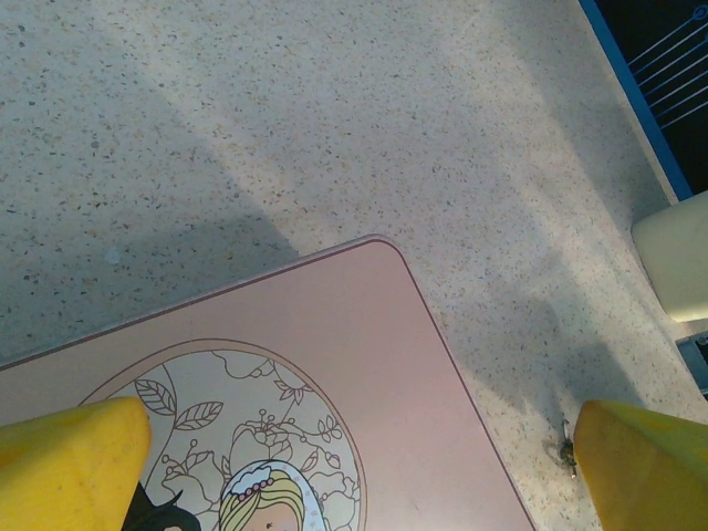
Which one's nearer, the surface at (239, 134) or the surface at (342, 59)? Going with the surface at (239, 134).
Based on this photo, what's the distance between the surface at (624, 389) and the surface at (342, 59)? Roughly is fine. Looks like 39 centimeters.
How much distance separates the camera from the surface at (23, 165)? Roughly is fine. The surface at (23, 165) sits about 23 centimeters away.
10 centimeters: is the surface at (478, 292) farther than that from the camera? Answer yes or no. yes
Give the 3D distance separating the surface at (23, 165) and the surface at (239, 134). Roughly is fine. I'd say 13 centimeters.
Roughly how far is the surface at (478, 292) from the surface at (138, 489) in the actual scene? Roughly is fine. Around 27 centimeters.
the surface at (207, 181) further from lens than the surface at (624, 389)
Answer yes or no. no
